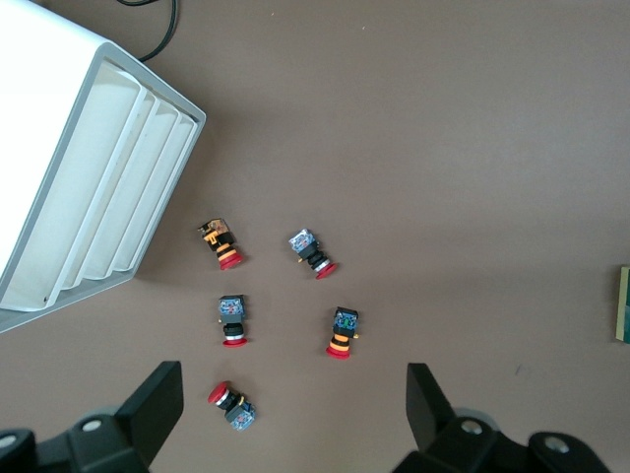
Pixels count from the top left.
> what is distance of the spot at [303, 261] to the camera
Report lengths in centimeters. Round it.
61
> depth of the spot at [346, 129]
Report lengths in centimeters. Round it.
59
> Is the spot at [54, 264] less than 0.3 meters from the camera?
No.
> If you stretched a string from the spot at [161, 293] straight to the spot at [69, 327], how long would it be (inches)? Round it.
7
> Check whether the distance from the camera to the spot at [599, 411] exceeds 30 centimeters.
Yes.
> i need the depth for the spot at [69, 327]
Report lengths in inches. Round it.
24
